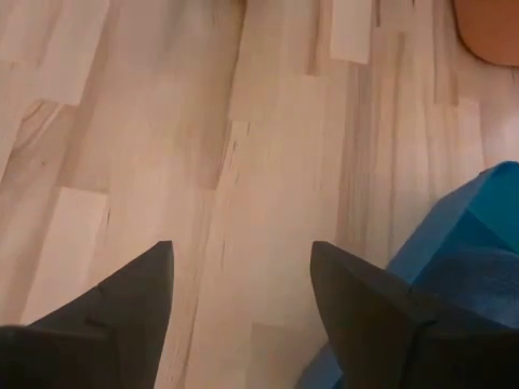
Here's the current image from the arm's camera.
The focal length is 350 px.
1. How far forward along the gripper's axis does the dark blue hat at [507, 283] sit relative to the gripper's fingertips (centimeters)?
That'd be 11.7 cm.
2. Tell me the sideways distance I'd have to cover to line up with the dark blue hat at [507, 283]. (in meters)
Close to 0.202 m to the right.
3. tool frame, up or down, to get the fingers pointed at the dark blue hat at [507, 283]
Shift down.
